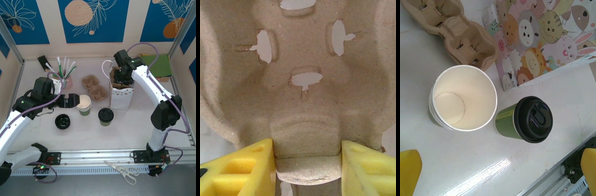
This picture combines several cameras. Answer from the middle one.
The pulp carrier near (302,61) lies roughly 5 centimeters from the fingertips.
